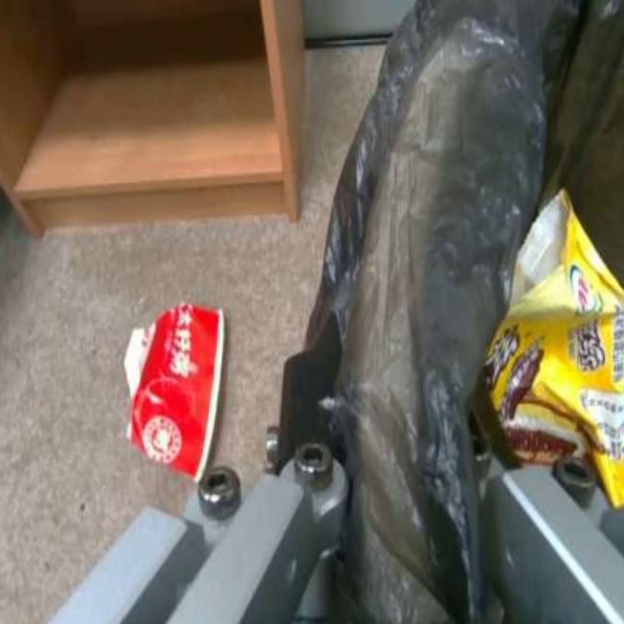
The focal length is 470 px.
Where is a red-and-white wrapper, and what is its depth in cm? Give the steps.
Position in the image: (175, 385)
Edge pixels: (128, 386), (219, 395)
Size in pixels = √((219 − 128)² + (395 − 386)²) = 91 px
Actual size ≈ 9.9 cm
Depth = focal length × actual size / size in pixels = 470 × 9.9 / 91 = 51.1 cm
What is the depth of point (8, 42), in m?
0.644
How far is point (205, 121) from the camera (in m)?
0.682
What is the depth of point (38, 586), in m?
0.494
